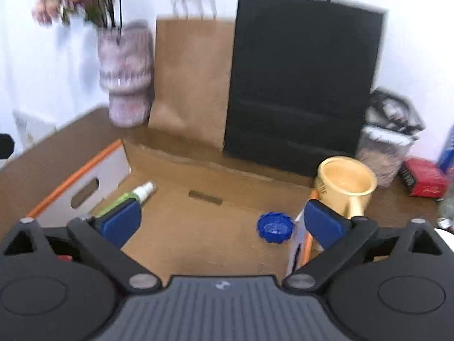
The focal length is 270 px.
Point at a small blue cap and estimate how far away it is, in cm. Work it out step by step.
Pixel: (274, 226)
Opposite edges: (256, 226), (293, 228)
Size in the image = √((293 − 256)² + (228 − 226)²) = 37 px
Physical size ≈ 5.3 cm
Depth = focal length × physical size / size in the image = 270 × 5.3 / 37 = 38.7 cm
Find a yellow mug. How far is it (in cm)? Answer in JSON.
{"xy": [346, 196], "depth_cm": 35.2}
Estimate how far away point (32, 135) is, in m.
1.070
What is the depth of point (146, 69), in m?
0.604
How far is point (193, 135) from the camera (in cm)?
59.8
